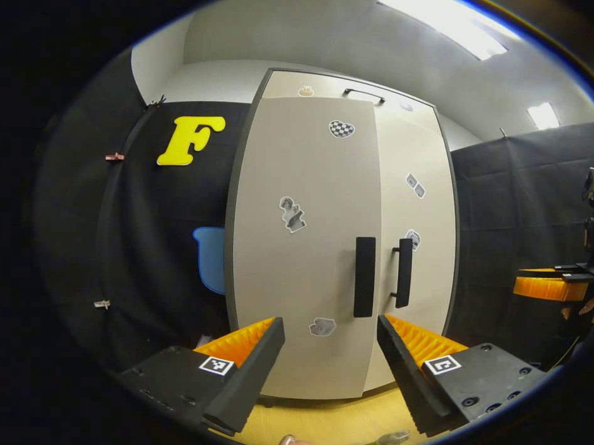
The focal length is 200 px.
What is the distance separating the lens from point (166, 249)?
0.698 metres

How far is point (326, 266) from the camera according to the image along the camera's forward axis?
10.54 inches

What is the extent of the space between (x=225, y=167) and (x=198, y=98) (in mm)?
589

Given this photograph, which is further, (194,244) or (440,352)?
(194,244)

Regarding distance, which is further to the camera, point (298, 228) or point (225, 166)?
point (225, 166)

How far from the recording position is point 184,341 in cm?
65.8

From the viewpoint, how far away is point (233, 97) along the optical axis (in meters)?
0.883

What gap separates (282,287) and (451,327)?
47.49 inches

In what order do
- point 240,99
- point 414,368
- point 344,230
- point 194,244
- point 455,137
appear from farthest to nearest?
point 455,137, point 240,99, point 194,244, point 344,230, point 414,368

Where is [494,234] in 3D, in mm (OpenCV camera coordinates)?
(1005, 70, 656)

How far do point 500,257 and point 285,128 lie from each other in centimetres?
113.5

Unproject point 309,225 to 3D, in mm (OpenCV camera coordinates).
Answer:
(17, 4, 276)

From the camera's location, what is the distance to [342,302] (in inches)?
10.22

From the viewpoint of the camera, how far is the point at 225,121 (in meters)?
0.830

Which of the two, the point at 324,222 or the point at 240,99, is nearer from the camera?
the point at 324,222

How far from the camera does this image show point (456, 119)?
1.516 m

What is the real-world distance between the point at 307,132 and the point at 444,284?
50.9 cm

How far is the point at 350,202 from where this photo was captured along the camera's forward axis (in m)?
0.271

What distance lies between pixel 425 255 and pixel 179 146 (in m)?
1.044

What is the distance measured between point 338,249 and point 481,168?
1.159 meters

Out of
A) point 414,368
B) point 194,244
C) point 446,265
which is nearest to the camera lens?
point 414,368

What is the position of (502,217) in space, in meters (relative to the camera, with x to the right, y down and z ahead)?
(1.028, -0.034, 0.612)

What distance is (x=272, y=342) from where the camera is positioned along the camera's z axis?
0.391 feet
